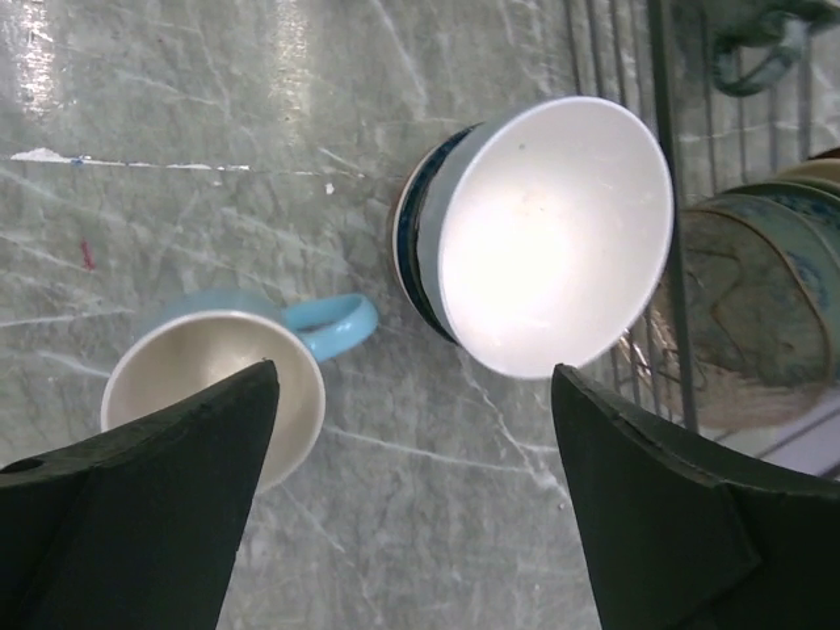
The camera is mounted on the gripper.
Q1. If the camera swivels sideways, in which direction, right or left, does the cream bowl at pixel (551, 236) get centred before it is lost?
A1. right

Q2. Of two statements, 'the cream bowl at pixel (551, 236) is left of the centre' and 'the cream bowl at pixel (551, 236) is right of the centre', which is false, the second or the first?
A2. the first

